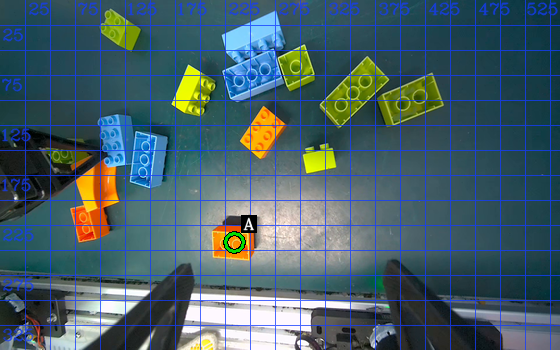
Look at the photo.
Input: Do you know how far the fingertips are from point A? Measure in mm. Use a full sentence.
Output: The separation between the fingertips and point A measures 161mm.
